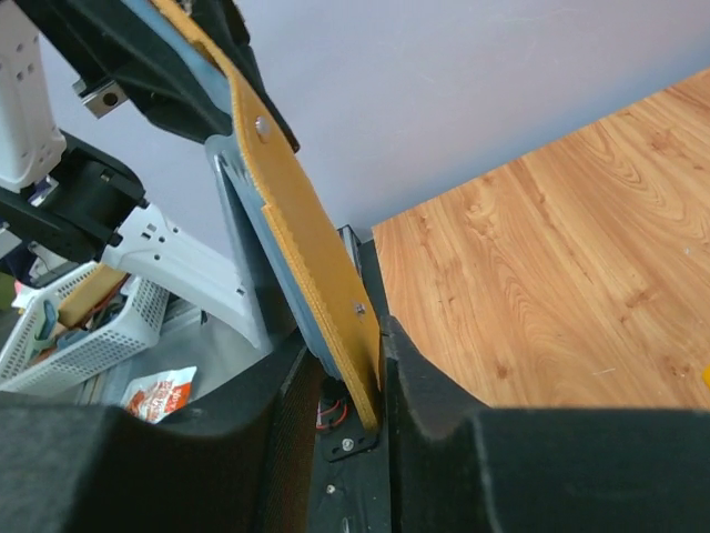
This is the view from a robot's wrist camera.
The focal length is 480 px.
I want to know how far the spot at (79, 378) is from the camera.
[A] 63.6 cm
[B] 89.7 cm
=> B
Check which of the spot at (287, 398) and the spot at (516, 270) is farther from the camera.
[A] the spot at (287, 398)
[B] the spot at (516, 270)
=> B
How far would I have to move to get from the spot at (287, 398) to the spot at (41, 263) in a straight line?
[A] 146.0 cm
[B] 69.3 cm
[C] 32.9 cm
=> A
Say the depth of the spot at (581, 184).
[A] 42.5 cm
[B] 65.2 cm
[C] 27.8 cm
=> B
